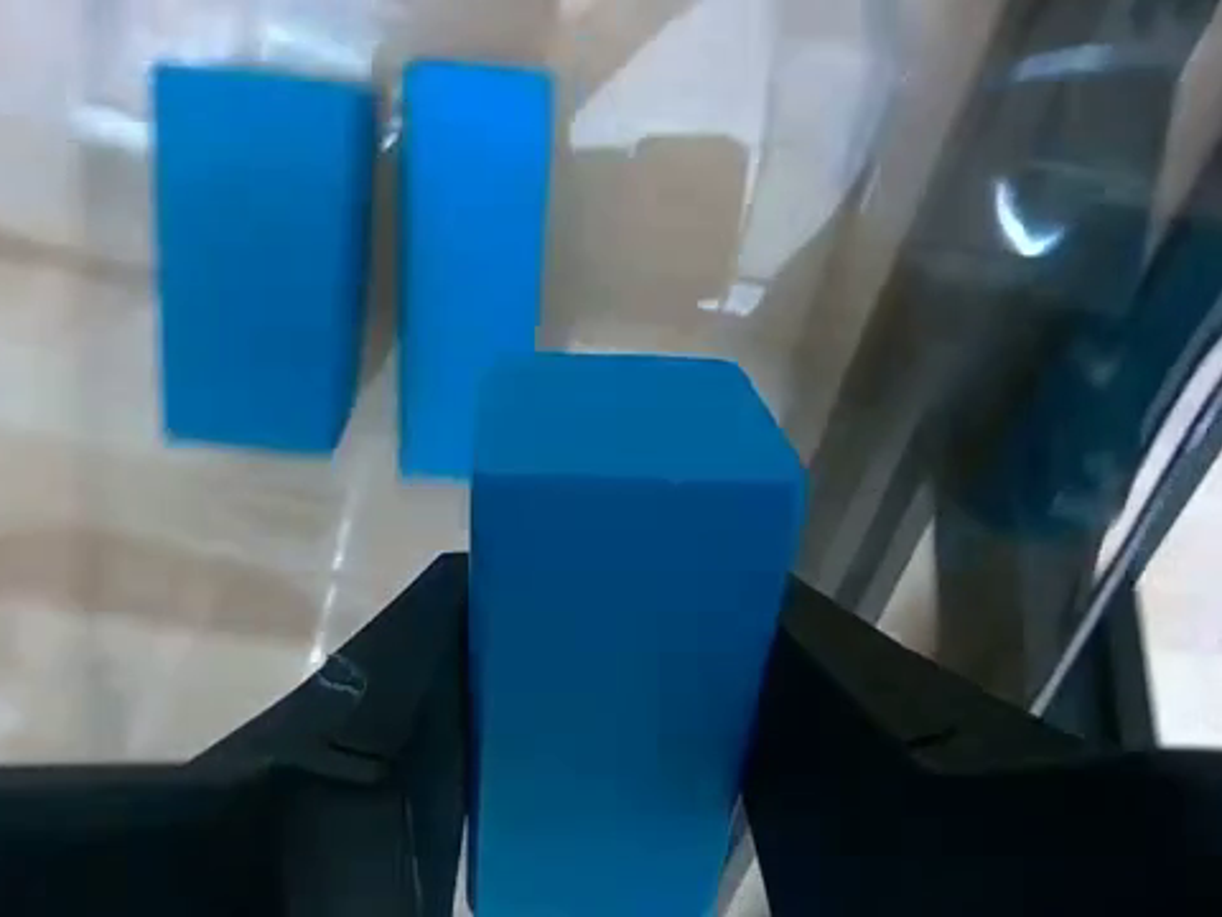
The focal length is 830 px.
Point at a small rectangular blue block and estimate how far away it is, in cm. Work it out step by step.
Pixel: (266, 136)
Endpoints: (263, 72), (263, 444)
Size in the image = 444 − 72 = 372 px
Real size ≈ 6.4 cm
Distance = focal length × real size / size in the image = 830 × 6.4 / 372 = 14.3 cm
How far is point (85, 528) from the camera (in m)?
0.200
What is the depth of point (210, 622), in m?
0.213
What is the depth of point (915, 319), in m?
0.175
